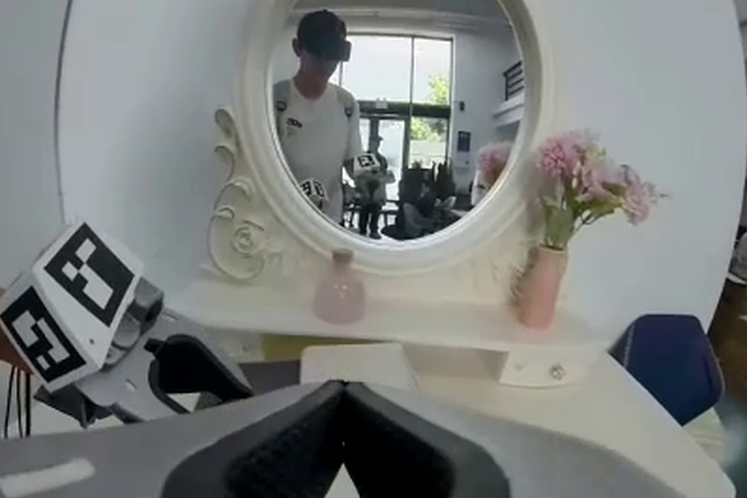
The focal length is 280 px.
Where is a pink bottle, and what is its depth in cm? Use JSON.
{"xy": [339, 285], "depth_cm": 41.6}
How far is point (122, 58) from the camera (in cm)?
44.6
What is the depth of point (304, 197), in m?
0.47
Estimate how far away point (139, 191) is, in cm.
52.2
